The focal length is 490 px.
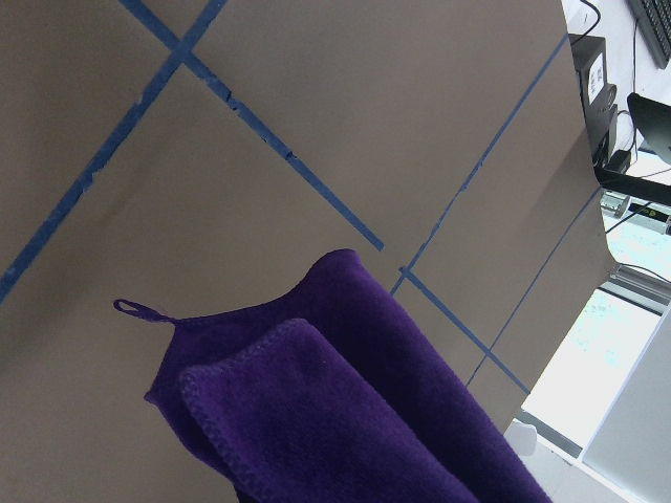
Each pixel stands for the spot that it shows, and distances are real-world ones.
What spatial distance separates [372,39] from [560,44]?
37.4 centimetres

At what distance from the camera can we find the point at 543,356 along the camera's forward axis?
1235 millimetres

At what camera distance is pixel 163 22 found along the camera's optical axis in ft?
1.06

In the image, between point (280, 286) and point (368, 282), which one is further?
point (280, 286)

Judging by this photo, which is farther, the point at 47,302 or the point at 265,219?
the point at 265,219

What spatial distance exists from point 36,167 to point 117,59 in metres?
0.09

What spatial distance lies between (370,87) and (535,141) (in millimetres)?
384

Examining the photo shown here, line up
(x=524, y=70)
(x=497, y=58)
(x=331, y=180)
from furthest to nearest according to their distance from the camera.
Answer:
(x=524, y=70) → (x=497, y=58) → (x=331, y=180)

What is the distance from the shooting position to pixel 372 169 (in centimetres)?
51.9

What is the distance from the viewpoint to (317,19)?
0.40m

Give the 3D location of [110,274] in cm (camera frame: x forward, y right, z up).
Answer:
(36.7, -16.9, -1.5)

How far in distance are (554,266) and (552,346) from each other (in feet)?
1.05

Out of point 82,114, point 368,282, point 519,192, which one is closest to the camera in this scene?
point 368,282

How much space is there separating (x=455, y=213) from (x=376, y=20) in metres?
0.30

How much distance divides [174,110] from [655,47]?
1266mm

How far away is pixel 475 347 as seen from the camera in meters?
0.91

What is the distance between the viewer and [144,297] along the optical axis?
394mm

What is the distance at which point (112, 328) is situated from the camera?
386 mm

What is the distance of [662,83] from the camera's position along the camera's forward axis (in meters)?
1.32

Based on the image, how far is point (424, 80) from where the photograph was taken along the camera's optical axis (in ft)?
1.70

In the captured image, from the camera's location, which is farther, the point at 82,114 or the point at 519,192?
the point at 519,192

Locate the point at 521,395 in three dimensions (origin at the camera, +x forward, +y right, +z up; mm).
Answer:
(1240, 472, -359)

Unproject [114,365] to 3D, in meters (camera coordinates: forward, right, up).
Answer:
(0.401, -0.182, -0.091)
